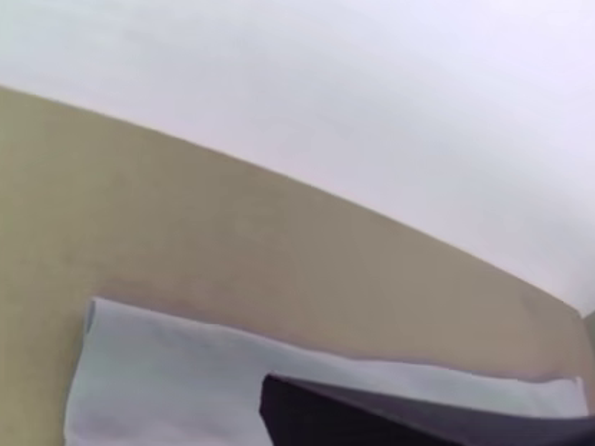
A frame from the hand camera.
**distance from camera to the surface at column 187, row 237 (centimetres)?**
33 centimetres

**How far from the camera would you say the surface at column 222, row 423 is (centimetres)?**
26 centimetres

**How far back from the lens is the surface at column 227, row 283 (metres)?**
0.33 metres

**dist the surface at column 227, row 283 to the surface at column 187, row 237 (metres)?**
0.04 metres

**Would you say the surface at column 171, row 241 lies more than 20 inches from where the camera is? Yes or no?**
no

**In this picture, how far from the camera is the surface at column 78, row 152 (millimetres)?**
312 millimetres

